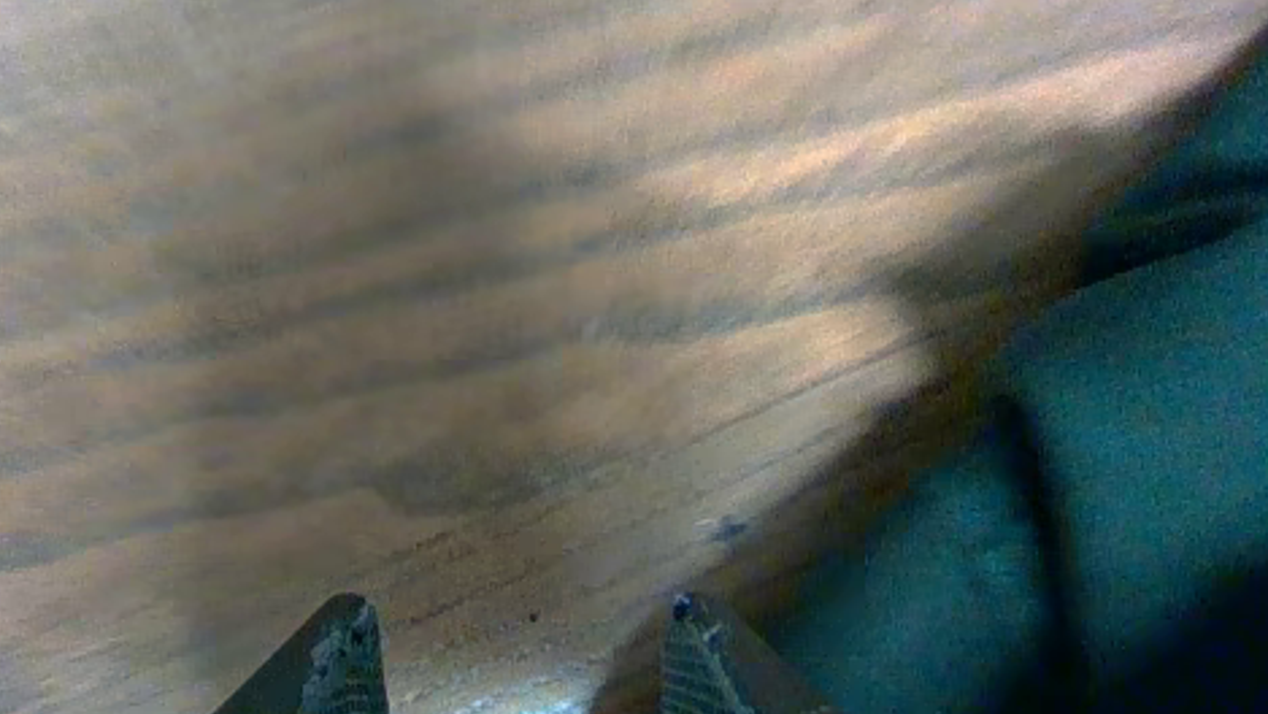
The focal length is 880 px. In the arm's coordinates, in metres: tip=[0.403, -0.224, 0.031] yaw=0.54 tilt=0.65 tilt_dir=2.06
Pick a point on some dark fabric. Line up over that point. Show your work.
Dark fabric: pixel (1093, 634)
Going straight down, the gripper lands at: (509, 600)
Error right in the picture: about 0.084 m
Error up in the picture: about -0.004 m
Picture right, in the arm's axes = (cos(yaw), sin(yaw)) = (cos(0.54), sin(0.54)) = (0.858, 0.514)
Picture up, in the arm's axes = (-sin(yaw), cos(yaw)) = (-0.514, 0.858)
Move = error right * picture right + error up * picture up = 0.084 * (0.858, 0.514) + (-0.004) * (-0.514, 0.858) = (0.074, 0.040) m
New position = tip + move = (0.403, -0.224) + (0.074, 0.040) = (0.477, -0.184) m
Length of the move = sqrt(0.074^2 + 0.040^2) = 0.084 m
Already lined up (within 0.02 m)? 0.084 >= 0.02, so no
